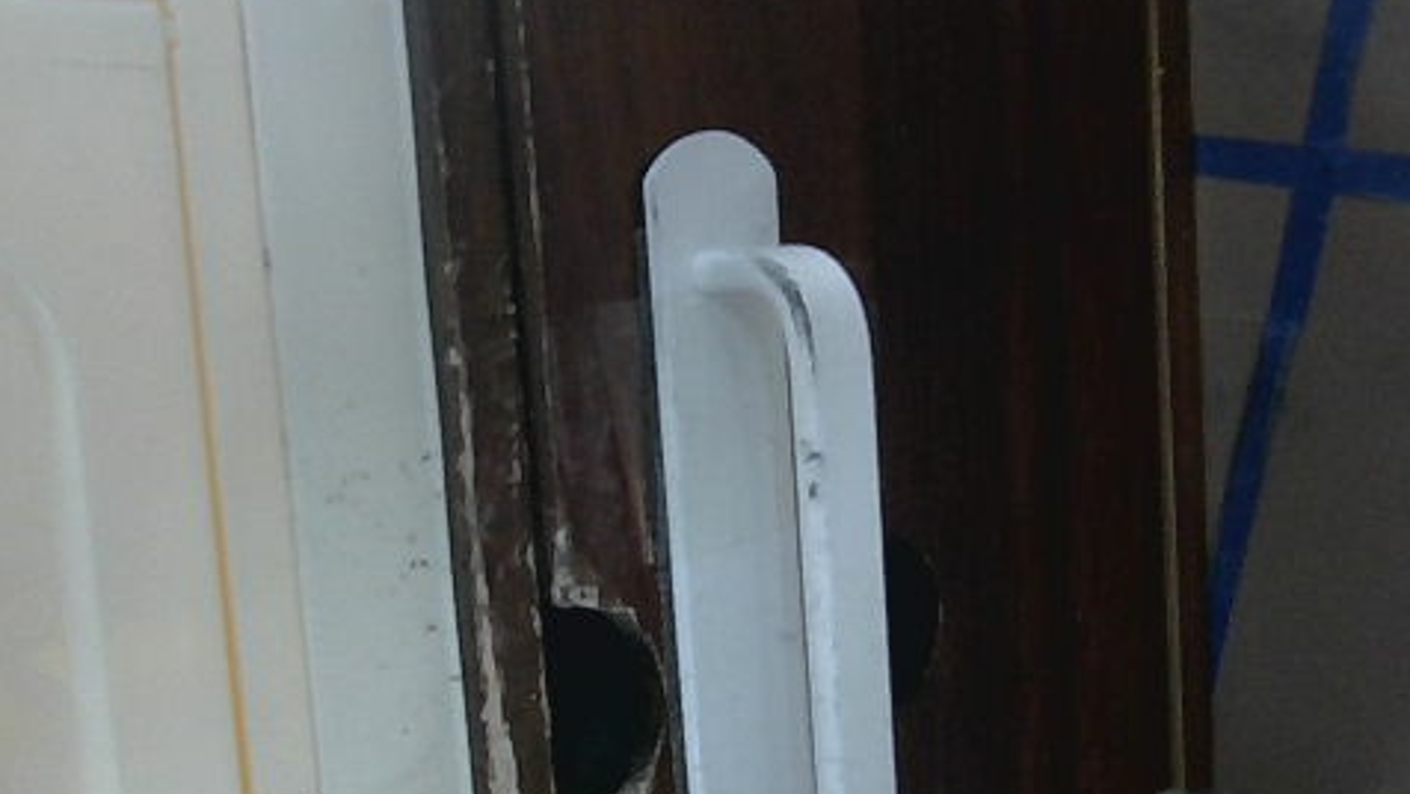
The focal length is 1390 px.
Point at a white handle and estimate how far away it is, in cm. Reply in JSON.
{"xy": [774, 537], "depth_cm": 25.7}
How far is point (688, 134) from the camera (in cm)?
25.1
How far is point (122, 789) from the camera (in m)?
0.215
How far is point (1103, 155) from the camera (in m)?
0.326
